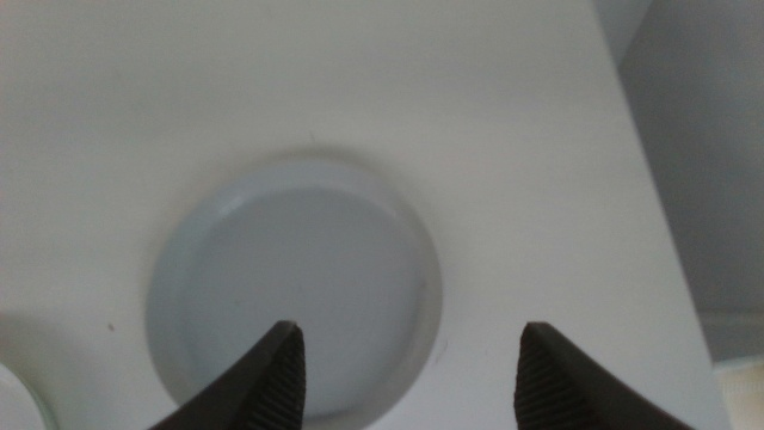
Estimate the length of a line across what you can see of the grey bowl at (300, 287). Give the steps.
True span ≈ 18.6 cm
Edges: (159, 258), (440, 315)
Apparent span = √((440 − 159)² + (315 − 258)²) = 287 px
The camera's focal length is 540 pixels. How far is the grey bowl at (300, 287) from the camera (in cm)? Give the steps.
Distance from the camera = focal length × true span ÷ apparent span = 540 × 18.6 ÷ 287 = 35.0 cm
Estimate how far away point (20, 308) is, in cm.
37.0
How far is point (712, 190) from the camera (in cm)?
56.1
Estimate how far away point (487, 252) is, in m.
0.35
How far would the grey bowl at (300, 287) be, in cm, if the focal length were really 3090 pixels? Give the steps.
Distance from the camera = focal length × true span ÷ apparent span = 3090 × 18.6 ÷ 287 = 200.3 cm
